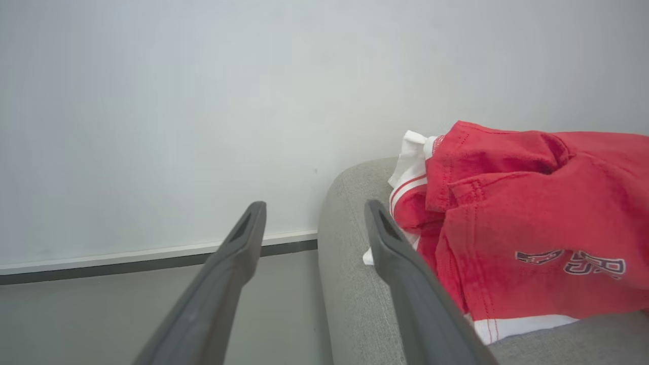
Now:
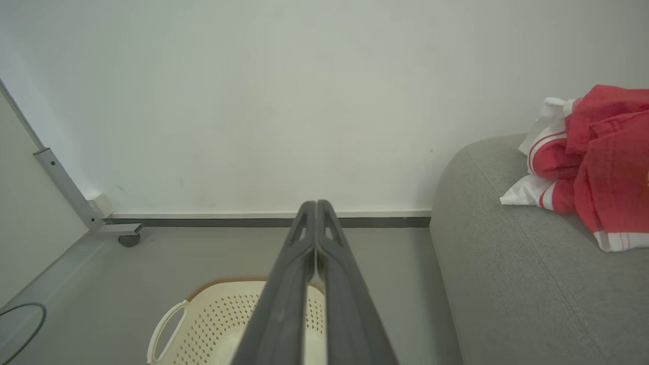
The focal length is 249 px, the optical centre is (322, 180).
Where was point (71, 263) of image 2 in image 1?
out of view
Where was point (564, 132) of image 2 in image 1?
[425, 176]
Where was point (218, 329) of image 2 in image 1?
out of view
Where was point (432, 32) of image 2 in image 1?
[298, 37]
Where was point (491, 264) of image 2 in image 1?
[355, 345]
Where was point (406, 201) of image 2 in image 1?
[297, 223]
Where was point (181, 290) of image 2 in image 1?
out of view
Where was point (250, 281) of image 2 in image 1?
out of view
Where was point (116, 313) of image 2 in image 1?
out of view
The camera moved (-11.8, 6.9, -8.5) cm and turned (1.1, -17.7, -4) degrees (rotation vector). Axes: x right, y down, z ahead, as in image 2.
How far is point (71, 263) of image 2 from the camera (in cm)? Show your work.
Match in image 1: out of view, so can't triangulate
Depth ≈ 73.6 cm
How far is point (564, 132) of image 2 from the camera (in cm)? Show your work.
Match in image 1: (425, 176)
Lens distortion: too large to triangulate
Depth ≈ 28.4 cm
